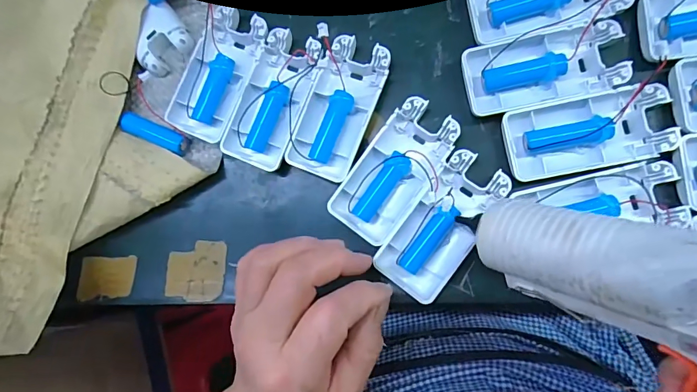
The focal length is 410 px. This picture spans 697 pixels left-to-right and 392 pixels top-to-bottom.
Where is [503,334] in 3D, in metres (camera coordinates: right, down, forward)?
(0.119, 0.106, 0.317)

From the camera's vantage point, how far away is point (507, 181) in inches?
9.88

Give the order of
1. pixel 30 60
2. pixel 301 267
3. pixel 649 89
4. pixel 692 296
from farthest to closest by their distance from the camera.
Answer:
pixel 30 60
pixel 649 89
pixel 301 267
pixel 692 296

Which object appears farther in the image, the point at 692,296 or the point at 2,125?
the point at 2,125

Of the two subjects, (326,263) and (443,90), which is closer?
(326,263)

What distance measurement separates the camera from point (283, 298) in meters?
0.208

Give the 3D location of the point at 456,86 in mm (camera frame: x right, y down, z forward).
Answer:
(71, -73, 272)

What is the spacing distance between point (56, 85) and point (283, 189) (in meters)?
0.169

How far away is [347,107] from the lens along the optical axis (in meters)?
0.274

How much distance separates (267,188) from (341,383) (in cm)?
13.6

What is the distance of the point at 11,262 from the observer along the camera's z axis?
0.812ft

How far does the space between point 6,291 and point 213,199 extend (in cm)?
12.9

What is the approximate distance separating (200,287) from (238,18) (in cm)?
19.3

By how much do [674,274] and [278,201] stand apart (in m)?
0.217

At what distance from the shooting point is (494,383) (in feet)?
0.911

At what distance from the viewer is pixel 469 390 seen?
0.277 metres

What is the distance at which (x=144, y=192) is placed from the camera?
0.922 ft

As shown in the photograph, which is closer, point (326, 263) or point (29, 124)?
point (326, 263)

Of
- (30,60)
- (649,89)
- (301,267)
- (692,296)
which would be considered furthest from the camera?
(30,60)

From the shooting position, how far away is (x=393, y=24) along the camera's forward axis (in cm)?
28.4

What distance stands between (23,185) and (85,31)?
113 millimetres

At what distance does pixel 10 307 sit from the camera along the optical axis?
0.810ft

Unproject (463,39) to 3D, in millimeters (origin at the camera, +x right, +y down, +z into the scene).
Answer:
(76, -104, 273)
